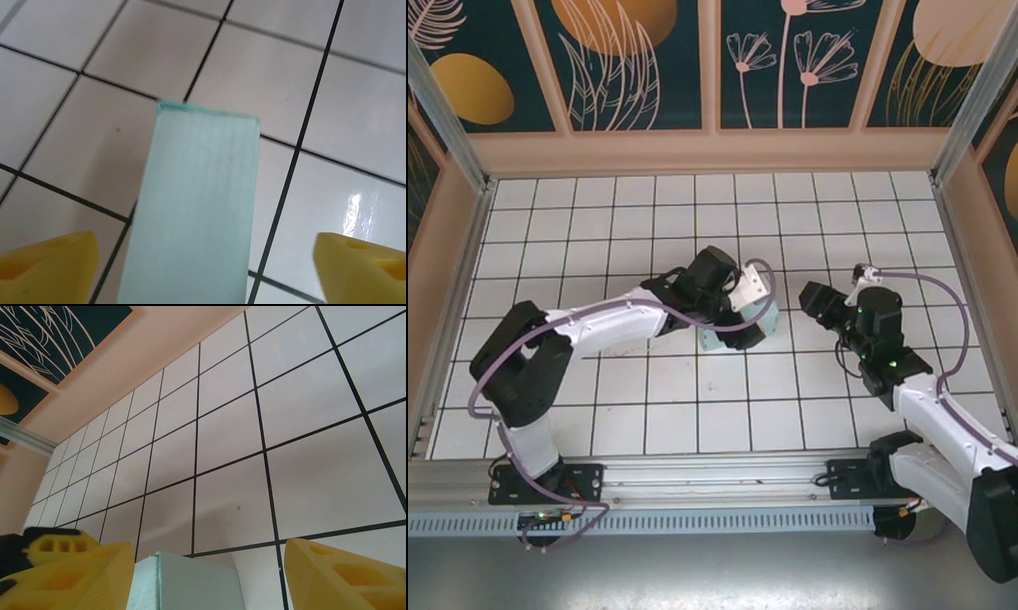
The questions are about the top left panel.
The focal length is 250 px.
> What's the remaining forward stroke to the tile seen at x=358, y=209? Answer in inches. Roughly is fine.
3 in more.
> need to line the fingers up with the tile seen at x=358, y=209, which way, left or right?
I'm going with right.
